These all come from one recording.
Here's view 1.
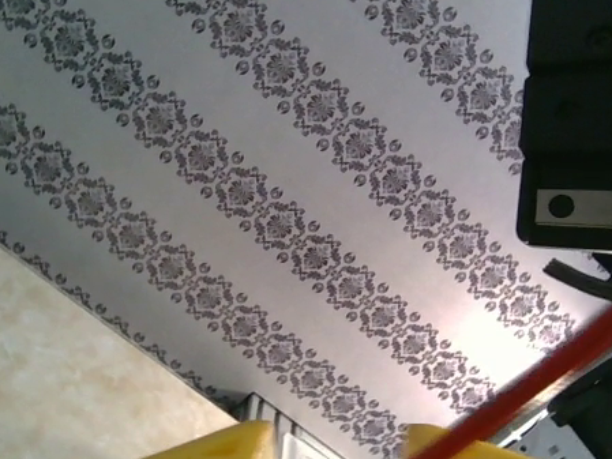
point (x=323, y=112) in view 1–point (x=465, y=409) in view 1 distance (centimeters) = 45.2
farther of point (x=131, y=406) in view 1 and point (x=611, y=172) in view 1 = point (x=131, y=406) in view 1
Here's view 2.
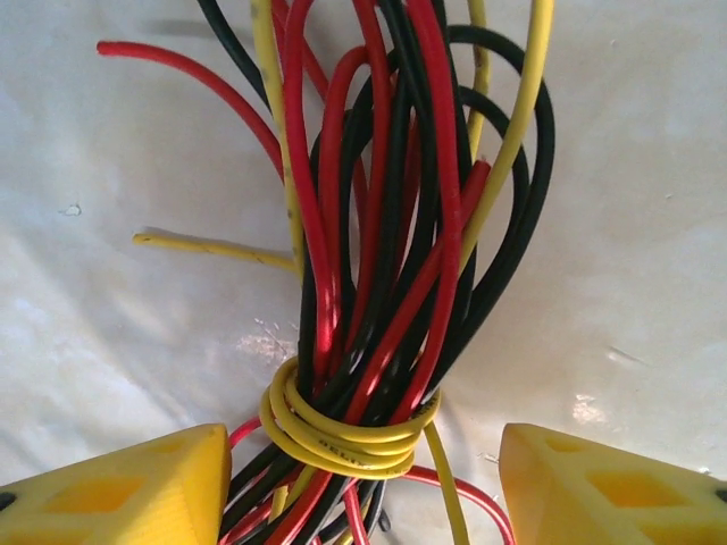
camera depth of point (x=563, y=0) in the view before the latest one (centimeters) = 12.8
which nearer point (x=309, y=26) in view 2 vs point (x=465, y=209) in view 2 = point (x=465, y=209) in view 2
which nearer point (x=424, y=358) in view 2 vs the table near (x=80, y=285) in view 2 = point (x=424, y=358) in view 2
